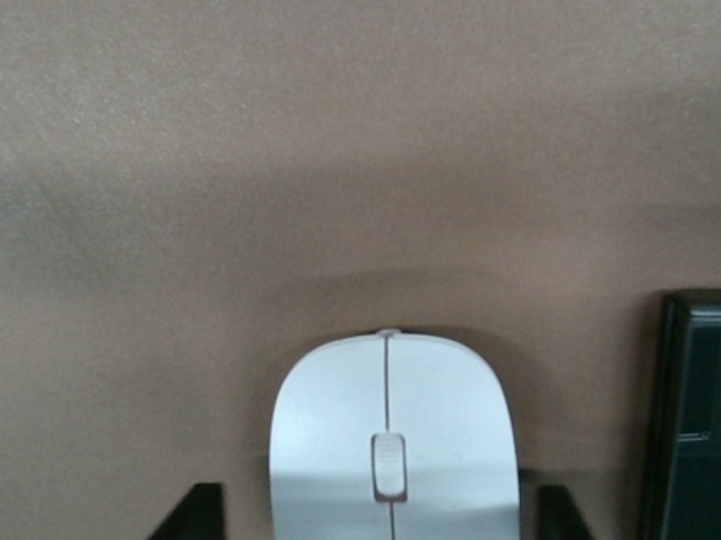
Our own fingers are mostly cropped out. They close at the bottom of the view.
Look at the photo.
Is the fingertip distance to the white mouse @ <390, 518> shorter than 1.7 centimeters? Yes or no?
No.
